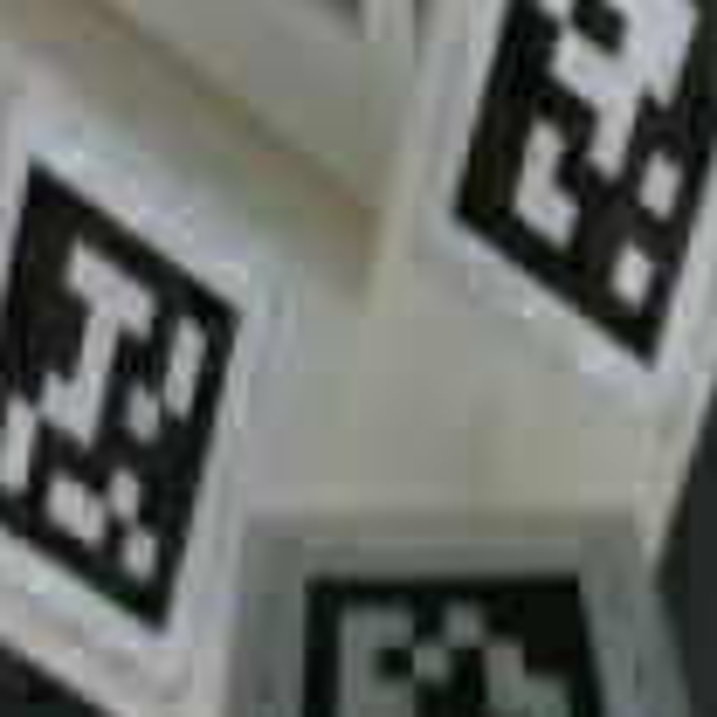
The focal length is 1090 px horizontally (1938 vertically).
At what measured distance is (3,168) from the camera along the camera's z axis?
9.8 cm

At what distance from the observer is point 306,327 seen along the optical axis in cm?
10.0

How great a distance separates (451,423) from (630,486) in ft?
0.06

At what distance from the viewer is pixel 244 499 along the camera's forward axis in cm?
10.4

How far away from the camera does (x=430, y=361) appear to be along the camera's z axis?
0.328 feet

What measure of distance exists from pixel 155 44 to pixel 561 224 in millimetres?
40

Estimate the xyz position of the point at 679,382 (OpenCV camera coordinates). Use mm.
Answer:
(29, 1, 100)

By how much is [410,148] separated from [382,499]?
19mm

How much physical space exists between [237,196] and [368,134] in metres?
0.01

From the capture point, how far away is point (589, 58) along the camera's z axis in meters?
0.10

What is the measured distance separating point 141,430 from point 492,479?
3.3 centimetres

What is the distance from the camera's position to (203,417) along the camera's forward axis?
0.334ft

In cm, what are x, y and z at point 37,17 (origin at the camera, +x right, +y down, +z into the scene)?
(-2.9, -1.7, 9.9)

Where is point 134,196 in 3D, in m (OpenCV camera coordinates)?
(-0.020, -0.008, 0.098)

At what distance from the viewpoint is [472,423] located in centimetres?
10.1

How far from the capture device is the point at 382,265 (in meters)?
0.10

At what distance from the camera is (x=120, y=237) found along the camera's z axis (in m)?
0.10
